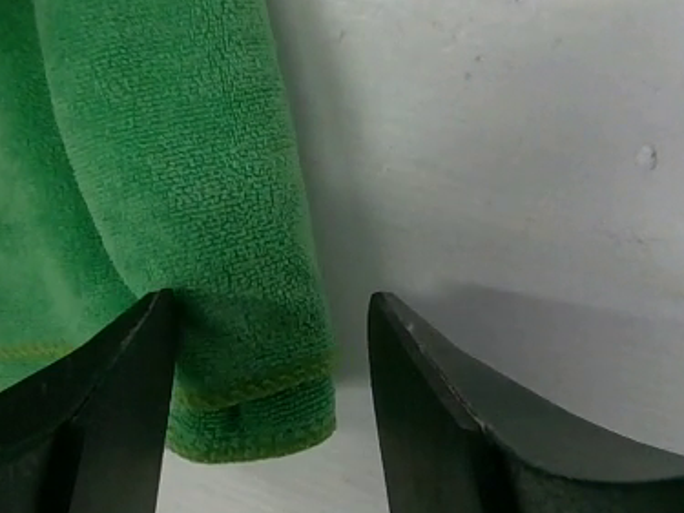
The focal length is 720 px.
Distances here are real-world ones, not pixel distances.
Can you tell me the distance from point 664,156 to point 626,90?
0.048 ft

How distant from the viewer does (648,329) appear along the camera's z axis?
0.154 meters

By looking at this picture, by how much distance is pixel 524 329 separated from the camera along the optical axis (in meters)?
0.163

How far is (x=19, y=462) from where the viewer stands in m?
0.062

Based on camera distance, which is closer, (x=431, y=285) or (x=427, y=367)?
(x=427, y=367)

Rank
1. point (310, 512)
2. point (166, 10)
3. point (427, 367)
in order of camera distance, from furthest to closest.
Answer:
point (310, 512), point (166, 10), point (427, 367)

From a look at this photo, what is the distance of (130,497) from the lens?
10.4 cm

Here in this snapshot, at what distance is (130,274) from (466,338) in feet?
0.253

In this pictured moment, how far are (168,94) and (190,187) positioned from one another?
19 mm

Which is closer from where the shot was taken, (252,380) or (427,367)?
(427,367)

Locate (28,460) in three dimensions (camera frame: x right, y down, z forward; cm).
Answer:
(-2.9, 1.9, 6.4)

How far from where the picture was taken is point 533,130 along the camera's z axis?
151mm

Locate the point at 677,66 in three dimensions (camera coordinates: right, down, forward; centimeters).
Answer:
(6.3, -3.6, 13.9)

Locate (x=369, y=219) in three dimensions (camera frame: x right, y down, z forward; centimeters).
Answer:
(0.6, -0.9, 16.9)

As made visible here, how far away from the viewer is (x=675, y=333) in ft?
0.500

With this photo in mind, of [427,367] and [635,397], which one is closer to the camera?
[427,367]

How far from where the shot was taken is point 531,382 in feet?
0.544

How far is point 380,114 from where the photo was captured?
0.530ft

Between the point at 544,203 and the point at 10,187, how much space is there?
134 mm

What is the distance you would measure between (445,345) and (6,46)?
0.134 meters

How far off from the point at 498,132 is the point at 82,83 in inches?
3.46

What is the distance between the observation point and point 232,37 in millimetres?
142

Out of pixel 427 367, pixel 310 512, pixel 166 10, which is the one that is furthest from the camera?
pixel 310 512
